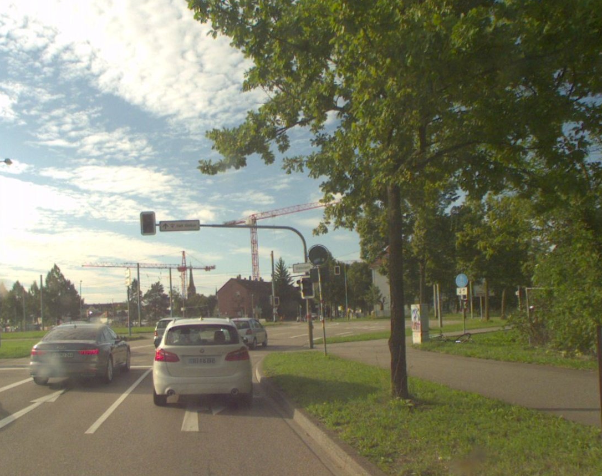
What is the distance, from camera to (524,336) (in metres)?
18.9

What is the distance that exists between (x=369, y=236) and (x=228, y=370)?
1027 inches

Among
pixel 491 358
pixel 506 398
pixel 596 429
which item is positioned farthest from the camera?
pixel 491 358

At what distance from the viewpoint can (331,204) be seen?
1070 cm

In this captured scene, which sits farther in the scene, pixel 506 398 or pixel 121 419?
pixel 506 398

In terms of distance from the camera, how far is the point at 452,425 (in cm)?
660

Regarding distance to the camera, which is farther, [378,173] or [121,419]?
[121,419]

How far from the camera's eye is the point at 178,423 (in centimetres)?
766

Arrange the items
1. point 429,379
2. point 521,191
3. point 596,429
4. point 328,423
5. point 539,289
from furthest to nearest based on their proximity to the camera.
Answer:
point 539,289 > point 429,379 > point 521,191 > point 328,423 > point 596,429

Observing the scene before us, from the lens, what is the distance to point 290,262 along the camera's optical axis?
79.2ft

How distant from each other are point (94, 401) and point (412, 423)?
5.84 metres

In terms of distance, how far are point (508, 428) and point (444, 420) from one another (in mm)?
690

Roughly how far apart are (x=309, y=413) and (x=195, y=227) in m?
16.7

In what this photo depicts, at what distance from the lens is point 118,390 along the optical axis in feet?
35.6

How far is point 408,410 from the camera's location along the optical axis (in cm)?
753

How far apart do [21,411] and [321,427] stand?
5.20 m

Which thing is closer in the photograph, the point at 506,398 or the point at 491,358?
the point at 506,398

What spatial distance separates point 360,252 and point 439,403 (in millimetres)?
26378

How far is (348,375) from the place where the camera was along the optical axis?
38.0 feet

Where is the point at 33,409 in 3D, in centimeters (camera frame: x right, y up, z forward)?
(-466, -290, 840)

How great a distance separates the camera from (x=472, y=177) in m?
9.44

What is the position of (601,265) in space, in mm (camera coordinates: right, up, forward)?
(5607, -622, 11963)

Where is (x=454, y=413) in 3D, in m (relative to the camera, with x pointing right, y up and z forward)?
(1.89, -2.24, 7.24)
